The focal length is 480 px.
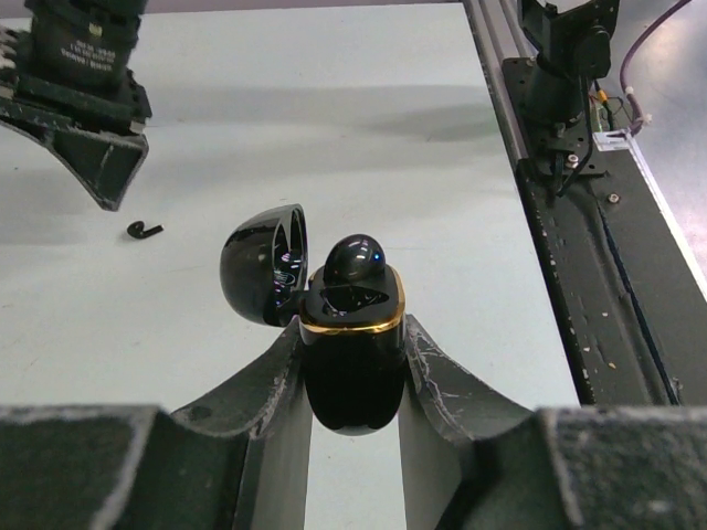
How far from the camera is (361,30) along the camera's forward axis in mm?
641

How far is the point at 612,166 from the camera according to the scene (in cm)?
47.7

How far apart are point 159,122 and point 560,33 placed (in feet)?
1.403

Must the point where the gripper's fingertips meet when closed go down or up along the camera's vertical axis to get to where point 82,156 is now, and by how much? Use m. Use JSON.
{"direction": "up", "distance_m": 0.101}

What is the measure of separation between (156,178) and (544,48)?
40.1cm

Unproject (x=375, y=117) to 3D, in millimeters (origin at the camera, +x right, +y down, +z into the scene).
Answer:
(25, -167, 539)

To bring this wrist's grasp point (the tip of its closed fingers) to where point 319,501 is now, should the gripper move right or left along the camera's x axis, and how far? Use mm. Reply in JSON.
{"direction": "left", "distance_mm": 25}

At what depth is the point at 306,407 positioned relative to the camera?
0.083 metres

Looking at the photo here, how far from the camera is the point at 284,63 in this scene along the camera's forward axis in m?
0.602

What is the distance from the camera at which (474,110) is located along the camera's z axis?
540 millimetres

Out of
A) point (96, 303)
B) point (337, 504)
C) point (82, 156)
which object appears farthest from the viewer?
point (96, 303)

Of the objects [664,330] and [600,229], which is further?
[600,229]

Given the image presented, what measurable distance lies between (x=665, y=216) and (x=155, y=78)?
0.591 m

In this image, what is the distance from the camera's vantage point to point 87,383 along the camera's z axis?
1.218ft

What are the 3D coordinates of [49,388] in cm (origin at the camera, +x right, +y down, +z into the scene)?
(-23.6, 9.6, 37.1)

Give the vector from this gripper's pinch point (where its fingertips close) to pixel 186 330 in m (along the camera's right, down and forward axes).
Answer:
(-0.140, 0.035, 0.245)

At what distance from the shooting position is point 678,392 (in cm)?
34.5

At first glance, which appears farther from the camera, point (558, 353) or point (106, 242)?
point (106, 242)

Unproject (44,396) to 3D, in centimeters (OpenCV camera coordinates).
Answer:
(-23.6, 10.1, 36.6)

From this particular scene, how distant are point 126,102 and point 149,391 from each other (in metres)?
0.215

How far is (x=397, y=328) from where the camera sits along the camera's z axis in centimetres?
10.1

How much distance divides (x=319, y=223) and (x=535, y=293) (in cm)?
20.4

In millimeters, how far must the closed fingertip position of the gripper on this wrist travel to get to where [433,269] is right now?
280

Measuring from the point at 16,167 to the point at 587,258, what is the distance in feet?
1.917

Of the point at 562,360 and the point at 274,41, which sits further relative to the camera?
the point at 274,41

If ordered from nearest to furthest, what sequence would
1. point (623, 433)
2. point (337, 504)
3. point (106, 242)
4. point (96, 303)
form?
point (623, 433), point (337, 504), point (96, 303), point (106, 242)

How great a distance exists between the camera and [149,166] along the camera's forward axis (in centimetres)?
50.5
